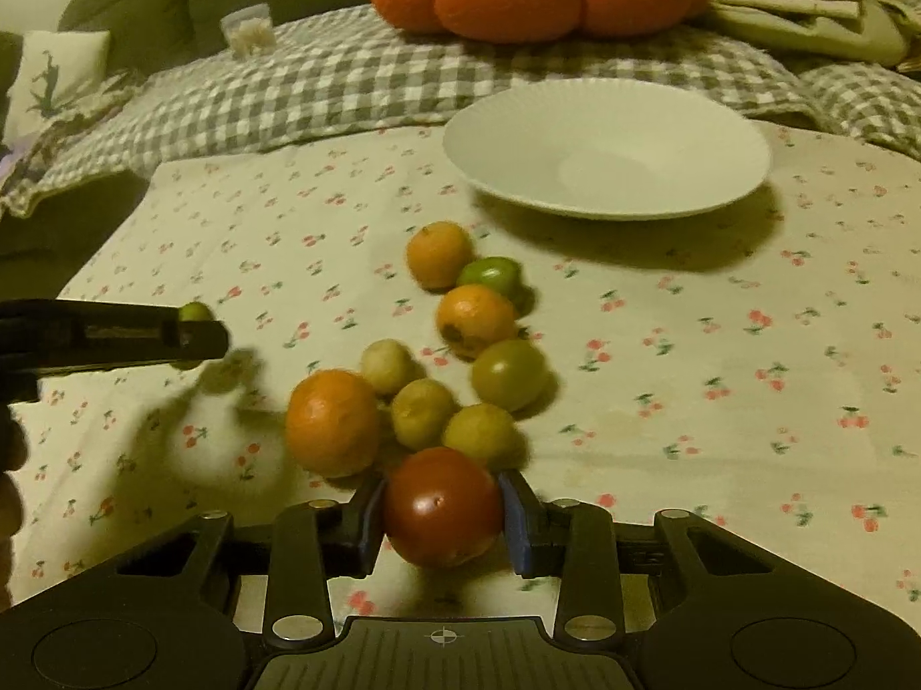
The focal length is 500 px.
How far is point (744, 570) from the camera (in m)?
0.067
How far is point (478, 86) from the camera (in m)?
0.377
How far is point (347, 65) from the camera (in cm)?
41.4
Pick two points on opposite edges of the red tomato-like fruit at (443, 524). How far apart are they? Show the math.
Actual span ≈ 3.2 cm
Edges: (443, 447), (443, 568)
Apparent span = 568 − 447 = 121 px
